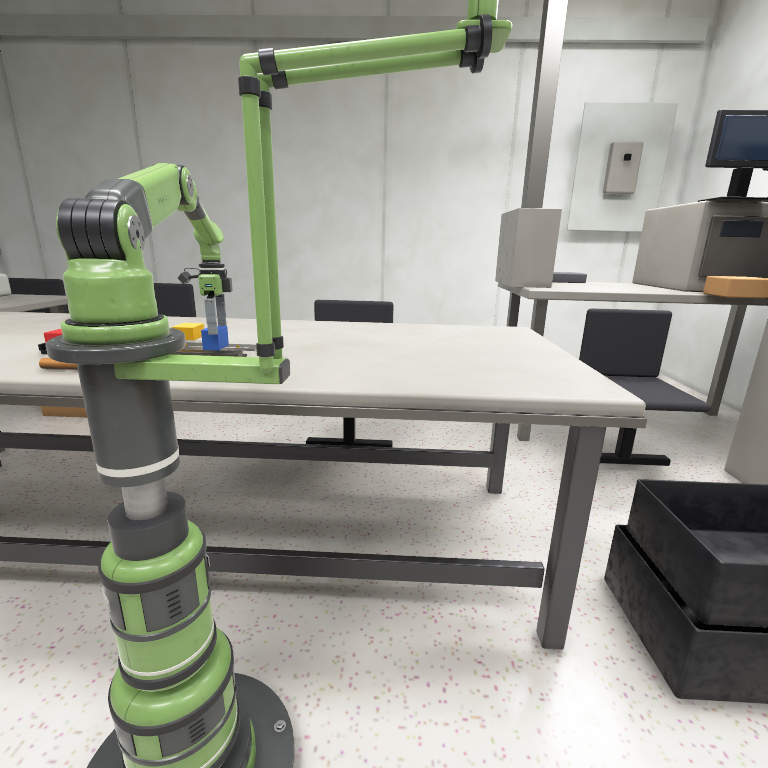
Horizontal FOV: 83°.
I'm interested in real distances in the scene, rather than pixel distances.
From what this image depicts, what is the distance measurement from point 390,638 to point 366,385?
764mm

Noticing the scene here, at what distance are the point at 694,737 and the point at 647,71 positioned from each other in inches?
178.13

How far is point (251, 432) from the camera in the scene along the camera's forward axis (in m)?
2.583

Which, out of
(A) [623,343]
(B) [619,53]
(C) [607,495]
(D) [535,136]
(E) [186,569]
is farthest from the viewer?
(B) [619,53]

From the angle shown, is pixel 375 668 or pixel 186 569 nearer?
pixel 186 569

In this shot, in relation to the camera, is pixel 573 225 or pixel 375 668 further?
pixel 573 225

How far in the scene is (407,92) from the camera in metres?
3.712

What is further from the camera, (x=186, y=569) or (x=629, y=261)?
(x=629, y=261)

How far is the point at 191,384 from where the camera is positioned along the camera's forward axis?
3.267 feet

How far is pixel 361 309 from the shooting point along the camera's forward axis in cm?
226.9

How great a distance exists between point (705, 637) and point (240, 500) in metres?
1.642

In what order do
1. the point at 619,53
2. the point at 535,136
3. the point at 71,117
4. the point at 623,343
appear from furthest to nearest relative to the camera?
the point at 71,117
the point at 619,53
the point at 535,136
the point at 623,343

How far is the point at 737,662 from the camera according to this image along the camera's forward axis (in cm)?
104.9

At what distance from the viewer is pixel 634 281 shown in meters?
2.801

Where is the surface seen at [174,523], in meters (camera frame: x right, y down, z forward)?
(-0.332, 0.221, 0.688)

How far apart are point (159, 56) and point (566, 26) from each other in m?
3.390

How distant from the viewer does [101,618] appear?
1288mm

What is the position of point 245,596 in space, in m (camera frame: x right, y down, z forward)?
(-0.441, 0.677, 1.380)

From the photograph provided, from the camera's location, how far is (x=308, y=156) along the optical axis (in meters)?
3.893

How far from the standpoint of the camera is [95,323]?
22.15 inches

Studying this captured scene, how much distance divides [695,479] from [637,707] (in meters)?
1.470

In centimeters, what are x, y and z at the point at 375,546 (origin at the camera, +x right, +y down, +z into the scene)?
(-3.2, 60.9, 162.5)

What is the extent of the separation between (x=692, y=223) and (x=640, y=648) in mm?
2084
